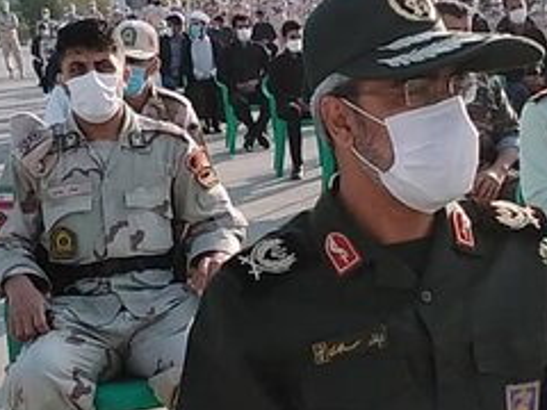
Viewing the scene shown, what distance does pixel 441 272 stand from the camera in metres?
1.88

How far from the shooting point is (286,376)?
1823 mm

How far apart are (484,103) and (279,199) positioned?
4.49 m

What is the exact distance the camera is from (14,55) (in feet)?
99.9

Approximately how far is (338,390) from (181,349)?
1551 millimetres

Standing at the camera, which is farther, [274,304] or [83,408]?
[83,408]

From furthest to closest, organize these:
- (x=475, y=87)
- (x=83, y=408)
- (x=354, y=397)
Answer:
(x=475, y=87)
(x=83, y=408)
(x=354, y=397)

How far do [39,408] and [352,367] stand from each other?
1.53 metres

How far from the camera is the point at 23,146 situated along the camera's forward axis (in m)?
3.65

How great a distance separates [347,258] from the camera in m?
1.86

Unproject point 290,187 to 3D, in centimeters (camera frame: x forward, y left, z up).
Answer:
(1026, -16, 15)

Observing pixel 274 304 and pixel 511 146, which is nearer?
pixel 274 304

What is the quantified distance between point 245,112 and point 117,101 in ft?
31.5

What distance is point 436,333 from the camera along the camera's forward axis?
1.81 m

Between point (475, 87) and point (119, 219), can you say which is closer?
point (119, 219)

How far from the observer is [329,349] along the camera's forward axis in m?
1.81

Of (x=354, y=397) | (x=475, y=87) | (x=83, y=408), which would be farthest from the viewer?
(x=475, y=87)

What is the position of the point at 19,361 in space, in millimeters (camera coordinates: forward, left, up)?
(3189, 710, -437)

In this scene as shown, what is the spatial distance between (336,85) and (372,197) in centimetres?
21

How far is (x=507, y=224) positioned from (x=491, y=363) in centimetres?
26

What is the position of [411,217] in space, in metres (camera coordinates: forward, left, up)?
(1.97, -0.24, -0.02)

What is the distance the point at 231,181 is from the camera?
1095cm

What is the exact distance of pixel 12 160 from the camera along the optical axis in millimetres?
3561
